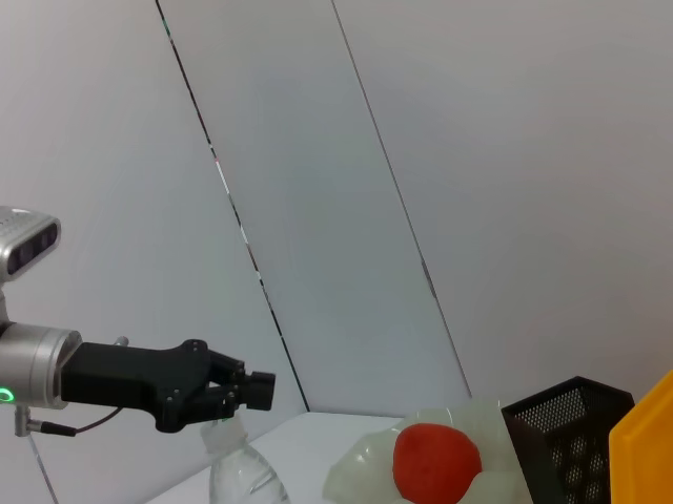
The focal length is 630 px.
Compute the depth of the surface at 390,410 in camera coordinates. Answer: Around 91.1 centimetres.
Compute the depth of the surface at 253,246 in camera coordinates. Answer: Around 105.5 centimetres.
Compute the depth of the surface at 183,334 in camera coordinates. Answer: Around 99.4 centimetres.
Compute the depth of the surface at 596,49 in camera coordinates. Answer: Around 52.4 centimetres.
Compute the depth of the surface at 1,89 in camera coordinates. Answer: Around 89.0 centimetres.
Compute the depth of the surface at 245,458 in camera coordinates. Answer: Around 51.2 centimetres.
